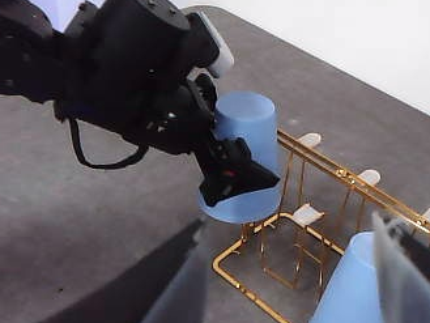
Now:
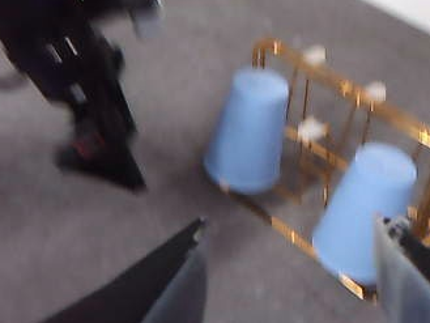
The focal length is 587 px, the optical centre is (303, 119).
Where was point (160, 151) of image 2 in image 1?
[156, 234]
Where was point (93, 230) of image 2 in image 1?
hidden
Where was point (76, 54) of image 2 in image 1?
moved
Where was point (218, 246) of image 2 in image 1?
out of view
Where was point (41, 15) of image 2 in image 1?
moved
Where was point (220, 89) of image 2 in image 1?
hidden
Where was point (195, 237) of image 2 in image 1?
on the gripper
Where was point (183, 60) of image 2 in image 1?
hidden
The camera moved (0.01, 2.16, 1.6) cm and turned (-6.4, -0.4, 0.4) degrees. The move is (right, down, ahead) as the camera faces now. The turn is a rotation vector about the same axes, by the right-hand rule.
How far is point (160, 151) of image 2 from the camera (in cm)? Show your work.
Match in image 1: (156, 234)
Lens distortion: small
Corrected for the turn = (156, 234) rotated by (6.4, 0.4, -0.4) degrees = (163, 168)
Parallax in y = 168 - 151 = 17 px
Pixels from centre = 168 - 119 = 49 px
Depth = (focal length * move down - pixels from centre * move ahead) / parallax = (587 * 2.16 - 49 * 1.6) / 17 = (1267.92 - 78.4) / 17 = 1189.52 / 17 = 70.0 cm
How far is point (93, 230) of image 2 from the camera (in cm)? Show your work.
Match in image 1: hidden, so can't triangulate
Estimated depth ≈ 59.4 cm
